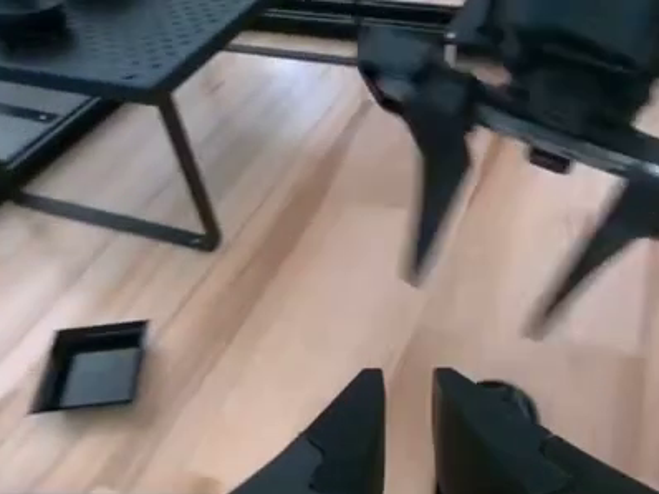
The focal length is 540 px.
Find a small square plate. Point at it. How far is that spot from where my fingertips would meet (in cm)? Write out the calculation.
Where the fingertips would meet: at (411, 397), depth ~ 11.0 cm
Small square plate: at (90, 375), depth ~ 34.0 cm
Forward = object depth - fingertip depth = 34.0 - 11.0 = 23.0 cm
Right of the fingertips ~ -18.3 cm
Down from the fingertips ~ 2.7 cm
Straight-line distance = sqrt(forward**2 + right**2 + down**2) = sqrt(23.0**2 + (-18.3)**2 + 2.7**2) = 29.5 cm
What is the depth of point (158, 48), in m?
0.34
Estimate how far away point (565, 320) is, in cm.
34.8
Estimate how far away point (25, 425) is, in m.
0.32
